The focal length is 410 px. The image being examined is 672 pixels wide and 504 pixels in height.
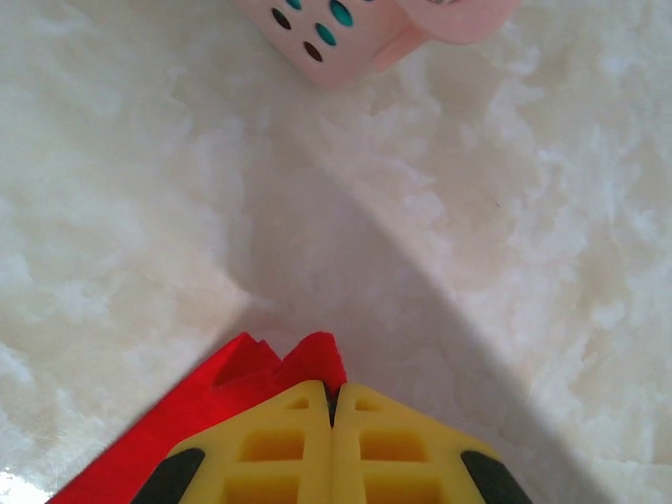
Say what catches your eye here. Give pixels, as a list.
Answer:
- red cloth [305, 362]

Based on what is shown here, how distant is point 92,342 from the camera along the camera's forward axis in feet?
0.49

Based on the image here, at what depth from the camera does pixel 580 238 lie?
0.22 metres

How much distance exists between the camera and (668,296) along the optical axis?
0.25 metres

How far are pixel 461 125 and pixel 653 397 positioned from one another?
20.8cm

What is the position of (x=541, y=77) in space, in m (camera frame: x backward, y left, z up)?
(-0.204, -0.106, 0.089)

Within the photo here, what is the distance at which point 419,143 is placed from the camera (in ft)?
0.61

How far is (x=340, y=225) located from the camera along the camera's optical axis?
0.18m

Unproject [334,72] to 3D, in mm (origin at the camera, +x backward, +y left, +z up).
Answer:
(-145, -2, 64)

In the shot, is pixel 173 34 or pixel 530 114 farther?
pixel 530 114

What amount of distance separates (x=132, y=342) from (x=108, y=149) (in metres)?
0.07

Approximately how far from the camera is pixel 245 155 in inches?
6.34

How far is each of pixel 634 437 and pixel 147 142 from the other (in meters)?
0.31

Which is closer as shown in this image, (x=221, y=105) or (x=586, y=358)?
(x=221, y=105)

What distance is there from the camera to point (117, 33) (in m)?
0.14

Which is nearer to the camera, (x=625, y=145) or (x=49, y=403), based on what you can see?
(x=49, y=403)

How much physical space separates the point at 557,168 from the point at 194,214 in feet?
0.59

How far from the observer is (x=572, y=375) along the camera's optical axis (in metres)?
0.23
